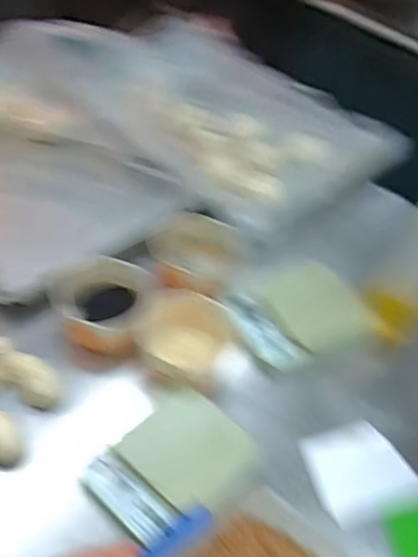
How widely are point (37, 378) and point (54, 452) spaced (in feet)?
0.366

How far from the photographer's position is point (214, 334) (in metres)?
0.743

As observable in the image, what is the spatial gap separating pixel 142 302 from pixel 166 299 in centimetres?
3.6

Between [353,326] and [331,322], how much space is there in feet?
0.100

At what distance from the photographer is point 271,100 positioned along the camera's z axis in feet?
4.621

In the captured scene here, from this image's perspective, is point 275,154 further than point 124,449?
Yes

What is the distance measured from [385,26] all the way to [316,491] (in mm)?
1986

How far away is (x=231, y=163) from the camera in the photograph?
1.070 meters

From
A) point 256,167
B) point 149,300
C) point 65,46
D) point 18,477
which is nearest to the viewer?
point 18,477

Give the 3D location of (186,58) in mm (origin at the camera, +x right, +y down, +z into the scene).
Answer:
(-62, -453, 1224)

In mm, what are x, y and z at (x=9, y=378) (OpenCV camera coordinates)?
(-270, 135, 638)

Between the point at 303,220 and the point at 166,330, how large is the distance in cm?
40.0

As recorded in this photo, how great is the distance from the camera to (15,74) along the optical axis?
3.293 ft

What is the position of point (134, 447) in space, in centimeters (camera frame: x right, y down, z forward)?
(-10.0, 22.9, 64.4)

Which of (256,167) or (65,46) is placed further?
(256,167)

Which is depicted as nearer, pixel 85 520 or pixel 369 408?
pixel 85 520

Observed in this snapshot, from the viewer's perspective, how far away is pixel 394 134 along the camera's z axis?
3.867 feet

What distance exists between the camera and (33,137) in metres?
1.081

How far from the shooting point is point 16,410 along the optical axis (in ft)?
2.069

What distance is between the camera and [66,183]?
100.3cm

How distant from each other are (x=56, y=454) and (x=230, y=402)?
24.9 cm

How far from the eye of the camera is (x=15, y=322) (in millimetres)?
738

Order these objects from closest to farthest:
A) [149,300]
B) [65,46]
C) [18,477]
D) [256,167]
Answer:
[18,477], [149,300], [65,46], [256,167]
